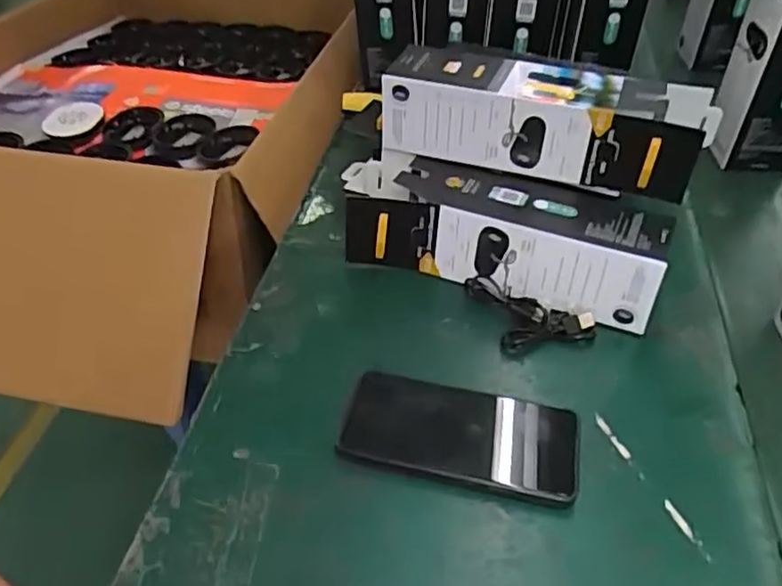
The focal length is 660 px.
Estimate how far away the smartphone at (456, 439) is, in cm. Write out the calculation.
Edges: (347, 409), (577, 460)
Actual span across the line of sight ~ 16.7 cm
Apparent span = sqrt((577 - 347)**2 + (460 - 409)**2) = 236 px
Depth = focal length * actual span / apparent span = 660 * 16.7 / 236 = 46.7 cm
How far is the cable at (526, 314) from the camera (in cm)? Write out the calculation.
Edges: (462, 284), (594, 329)
Actual span across the line of sight ~ 11.8 cm
Apparent span = sqrt((594 - 462)**2 + (329 - 284)**2) = 139 px
Depth = focal length * actual span / apparent span = 660 * 11.8 / 139 = 56.0 cm
